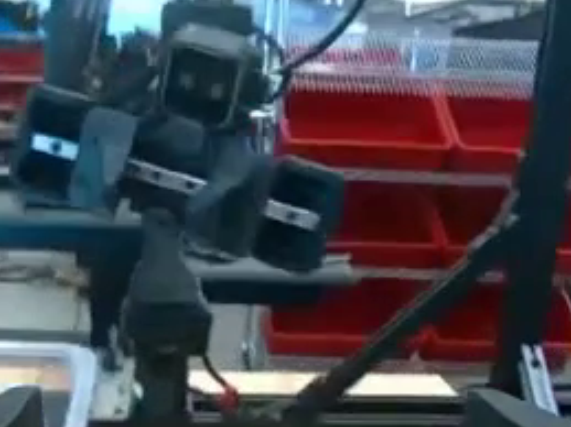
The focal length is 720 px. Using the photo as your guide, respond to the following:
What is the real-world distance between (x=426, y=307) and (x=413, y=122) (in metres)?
2.032

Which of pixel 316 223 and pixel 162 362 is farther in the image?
pixel 162 362

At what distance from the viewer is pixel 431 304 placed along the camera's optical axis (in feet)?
2.380

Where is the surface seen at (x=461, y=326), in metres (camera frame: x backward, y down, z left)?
(-2.448, 0.384, -0.579)

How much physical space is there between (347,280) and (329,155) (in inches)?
54.24

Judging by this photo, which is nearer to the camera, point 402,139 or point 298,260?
point 298,260

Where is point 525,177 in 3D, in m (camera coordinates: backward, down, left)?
(-0.715, -0.032, -0.223)

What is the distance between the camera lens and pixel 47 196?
40.0 centimetres

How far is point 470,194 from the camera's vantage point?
2.677m

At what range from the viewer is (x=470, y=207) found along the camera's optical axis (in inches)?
105.05

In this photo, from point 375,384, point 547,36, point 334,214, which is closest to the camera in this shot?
point 334,214

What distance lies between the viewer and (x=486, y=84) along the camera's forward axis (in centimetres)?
271.7

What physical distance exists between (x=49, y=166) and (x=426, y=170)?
225.6cm

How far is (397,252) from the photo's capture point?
98.91 inches

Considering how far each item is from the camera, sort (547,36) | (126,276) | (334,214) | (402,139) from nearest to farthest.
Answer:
(334,214) < (547,36) < (126,276) < (402,139)

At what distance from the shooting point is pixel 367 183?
8.576ft

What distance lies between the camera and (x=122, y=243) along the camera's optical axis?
1.072 m

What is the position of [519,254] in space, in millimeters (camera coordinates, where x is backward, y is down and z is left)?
(-727, 42, -223)

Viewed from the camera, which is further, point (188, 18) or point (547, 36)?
point (547, 36)

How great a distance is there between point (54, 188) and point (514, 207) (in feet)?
1.568

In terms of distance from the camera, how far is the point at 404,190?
8.611ft

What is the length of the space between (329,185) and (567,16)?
401mm

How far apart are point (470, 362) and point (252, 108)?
7.243ft
